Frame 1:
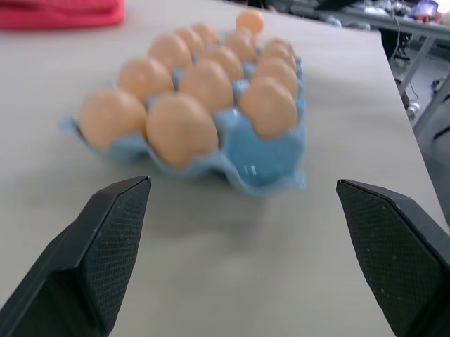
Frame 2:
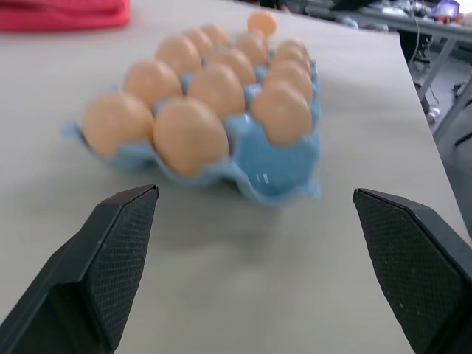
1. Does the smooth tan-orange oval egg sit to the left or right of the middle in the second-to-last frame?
left
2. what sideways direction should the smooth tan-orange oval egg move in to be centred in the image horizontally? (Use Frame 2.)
right
